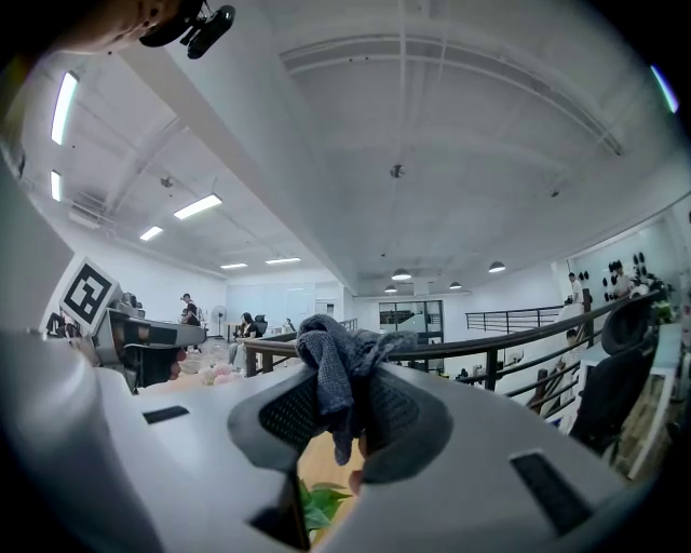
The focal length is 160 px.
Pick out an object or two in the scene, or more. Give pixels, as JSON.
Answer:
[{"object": "cloth", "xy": [337, 368]}]

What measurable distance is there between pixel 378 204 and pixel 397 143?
53.51 inches

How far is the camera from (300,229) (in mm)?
1748

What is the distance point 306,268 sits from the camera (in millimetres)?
5680

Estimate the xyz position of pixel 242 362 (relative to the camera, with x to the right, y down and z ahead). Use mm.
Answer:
(-2060, 1660, 2783)

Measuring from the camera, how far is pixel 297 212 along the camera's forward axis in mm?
1538

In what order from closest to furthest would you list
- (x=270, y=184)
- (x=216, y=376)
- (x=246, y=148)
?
(x=216, y=376)
(x=246, y=148)
(x=270, y=184)

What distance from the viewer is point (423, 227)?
3777 mm

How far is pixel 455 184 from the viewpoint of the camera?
239.4 cm

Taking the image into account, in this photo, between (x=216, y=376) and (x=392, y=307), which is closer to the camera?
(x=216, y=376)

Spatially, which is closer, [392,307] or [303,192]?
[303,192]

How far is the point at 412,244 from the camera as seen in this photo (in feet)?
15.136

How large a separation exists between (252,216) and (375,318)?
6097mm

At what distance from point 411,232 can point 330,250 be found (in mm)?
2457

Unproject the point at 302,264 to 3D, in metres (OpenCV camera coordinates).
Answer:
(-1.474, -0.568, 5.660)

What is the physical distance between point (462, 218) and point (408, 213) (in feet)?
4.624

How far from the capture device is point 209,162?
1.808 m

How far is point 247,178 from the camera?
965 millimetres
